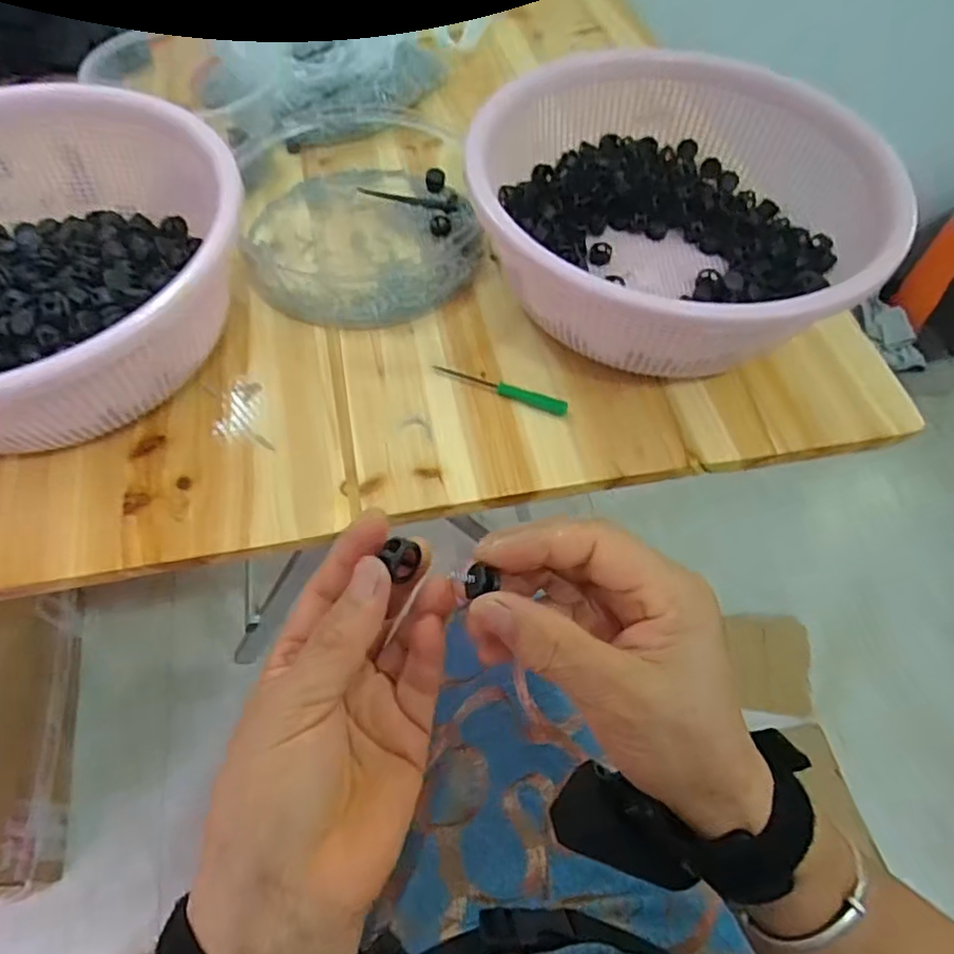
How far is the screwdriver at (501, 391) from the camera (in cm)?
44.4
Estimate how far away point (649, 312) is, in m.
0.404
